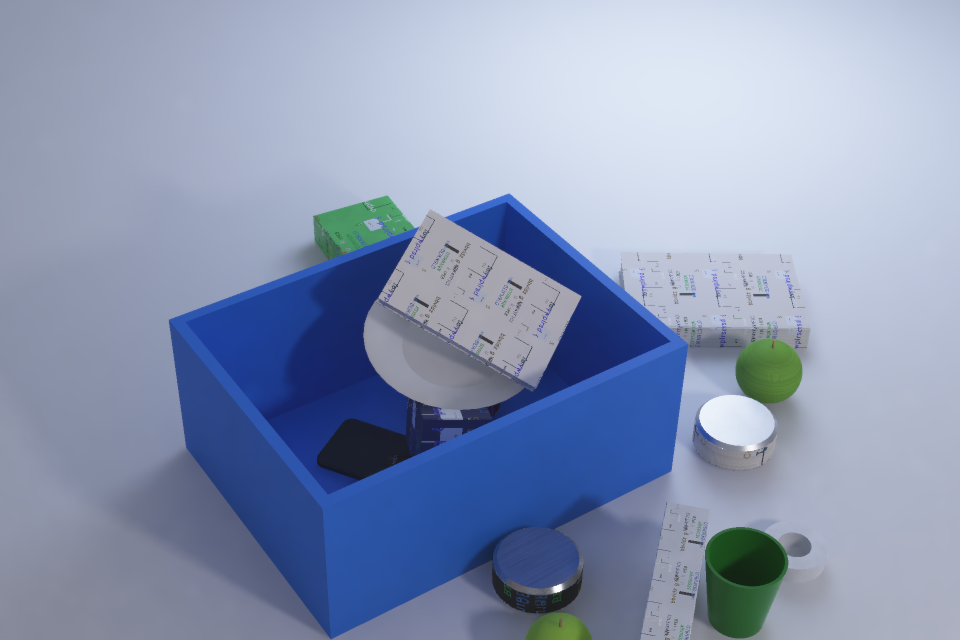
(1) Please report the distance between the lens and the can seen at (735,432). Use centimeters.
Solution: 161 centimeters
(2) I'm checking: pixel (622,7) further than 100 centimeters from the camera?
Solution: Yes
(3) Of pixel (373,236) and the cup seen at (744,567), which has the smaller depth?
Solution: The cup seen at (744,567)
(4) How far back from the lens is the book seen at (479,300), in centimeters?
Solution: 154 centimeters
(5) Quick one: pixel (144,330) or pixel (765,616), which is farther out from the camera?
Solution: Pixel (144,330)
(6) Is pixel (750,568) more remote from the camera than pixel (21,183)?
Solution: No
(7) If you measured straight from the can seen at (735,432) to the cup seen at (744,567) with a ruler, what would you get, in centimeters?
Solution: 19 centimeters
